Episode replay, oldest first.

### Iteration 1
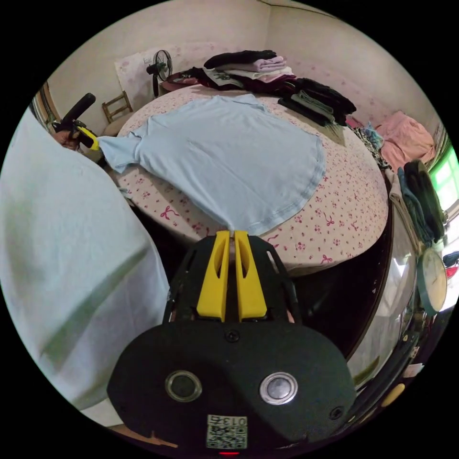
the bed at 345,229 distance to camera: 21.5 cm
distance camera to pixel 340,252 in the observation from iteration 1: 19.9 cm

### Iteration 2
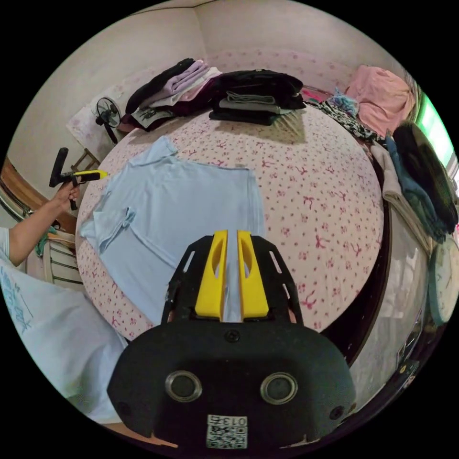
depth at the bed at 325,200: 22.5 cm
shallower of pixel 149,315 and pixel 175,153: pixel 149,315
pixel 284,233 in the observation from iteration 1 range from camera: 20.5 cm
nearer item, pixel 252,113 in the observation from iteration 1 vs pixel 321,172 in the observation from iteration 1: pixel 321,172 in the observation from iteration 1
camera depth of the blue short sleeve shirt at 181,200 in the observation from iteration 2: 26.1 cm
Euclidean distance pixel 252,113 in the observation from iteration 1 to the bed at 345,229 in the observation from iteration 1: 45.1 cm
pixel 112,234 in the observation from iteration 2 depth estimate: 25.1 cm
